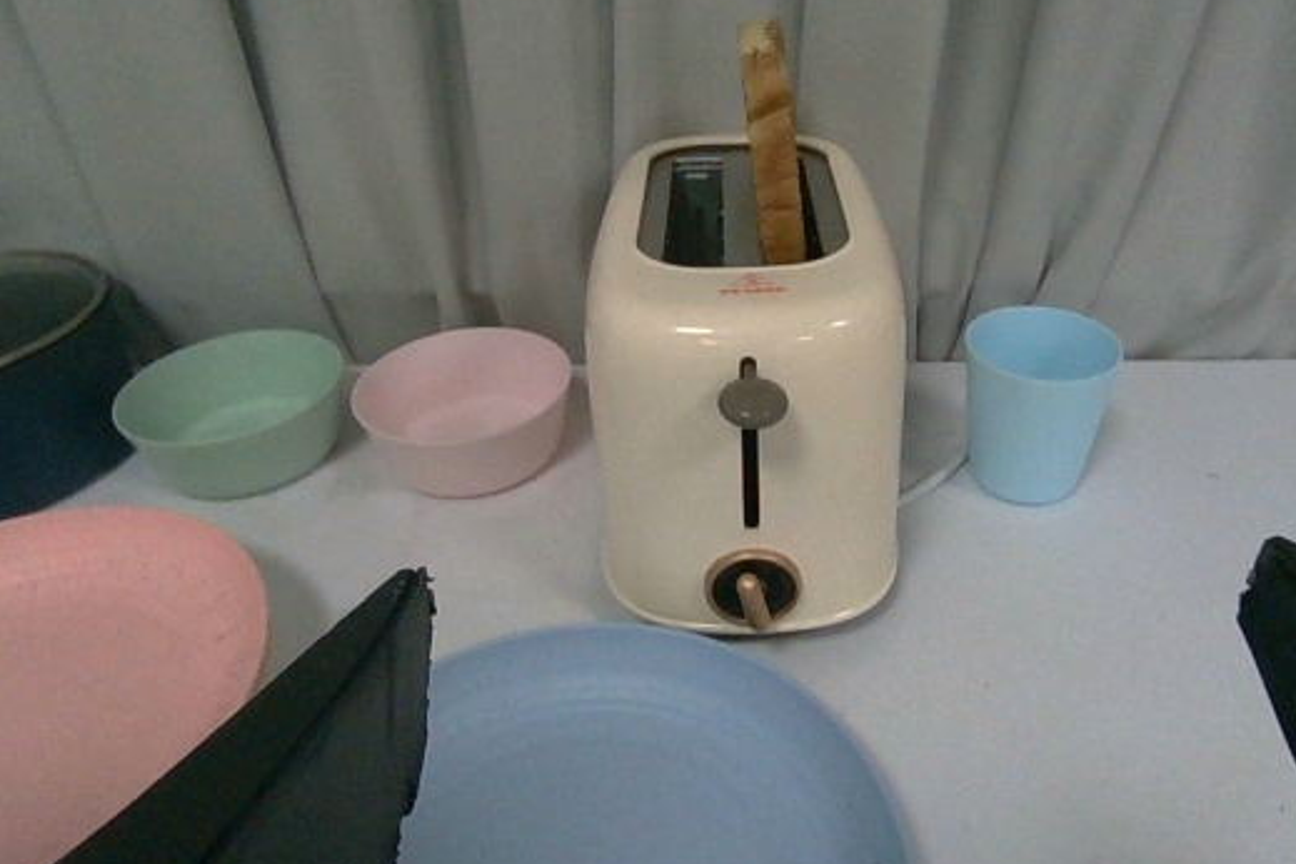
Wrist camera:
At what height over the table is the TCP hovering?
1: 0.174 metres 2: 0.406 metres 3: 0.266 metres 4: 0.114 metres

3

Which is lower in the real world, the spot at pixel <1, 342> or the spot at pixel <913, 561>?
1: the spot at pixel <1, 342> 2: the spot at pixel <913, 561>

2

